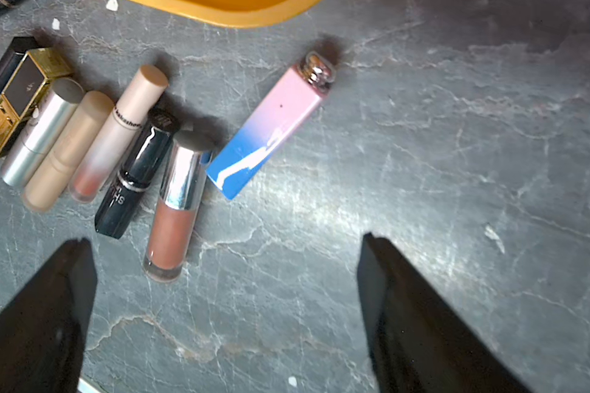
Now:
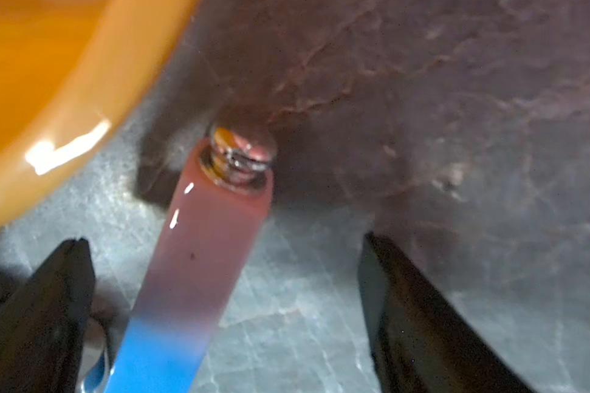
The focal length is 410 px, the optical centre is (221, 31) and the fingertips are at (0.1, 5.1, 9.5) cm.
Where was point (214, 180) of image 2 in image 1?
[304, 77]
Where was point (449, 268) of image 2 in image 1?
[403, 175]
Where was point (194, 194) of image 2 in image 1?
[292, 79]
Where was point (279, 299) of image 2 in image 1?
[309, 162]
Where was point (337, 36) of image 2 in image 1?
[383, 36]
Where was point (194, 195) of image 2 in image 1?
[292, 79]
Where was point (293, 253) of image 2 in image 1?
[324, 138]
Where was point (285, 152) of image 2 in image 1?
[338, 84]
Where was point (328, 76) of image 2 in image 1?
[372, 54]
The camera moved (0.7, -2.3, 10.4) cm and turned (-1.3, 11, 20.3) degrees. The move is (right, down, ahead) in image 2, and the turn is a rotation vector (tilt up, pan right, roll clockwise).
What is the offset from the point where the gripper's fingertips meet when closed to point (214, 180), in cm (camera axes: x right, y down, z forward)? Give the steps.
Same point in image 1: (304, 77)
Lens distortion: small
Corrected for the turn = (304, 77) rotated by (1.3, -11, -20.3) degrees = (235, 50)
Shift in y = 50 - 180 = -130 px
Pixels from centre = 50 - 31 = 19 px
Depth = (focal length * move down - pixels from centre * move ahead) / shift = (410 * (-2.3) - 19 * 10.4) / (-130) = (-943 - 197.6) / (-130) = -1140.6 / (-130) = 8.8 cm
Right of the camera ~ -0.1 cm
Down from the camera ~ 3.0 cm
Offset = (right, down, depth) - fingertips = (-0.1, 3.0, 8.8) - (0.1, 5.1, 9.5) = (-0.2, -2.1, -0.7) cm
Between the fingers? no
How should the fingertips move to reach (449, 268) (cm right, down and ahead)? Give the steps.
Same point in image 1: (403, 175)
Lens distortion: small
Corrected for the turn = (403, 175) rotated by (1.3, -11, -20.3) degrees = (349, 102)
Shift in y = 102 - 268 = -166 px
Pixels from centre = 102 - 31 = 71 px
Depth = (focal length * move down - pixels from centre * move ahead) / shift = (410 * (-2.3) - 71 * 10.4) / (-166) = (-943 - 738.4) / (-166) = -1681.4 / (-166) = 10.1 cm
Right of the camera ~ 5.7 cm
Down from the camera ~ 5.5 cm
Offset = (right, down, depth) - fingertips = (5.7, 5.5, 10.1) - (0.1, 5.1, 9.5) = (5.6, 0.4, 0.6) cm
Between the fingers? no
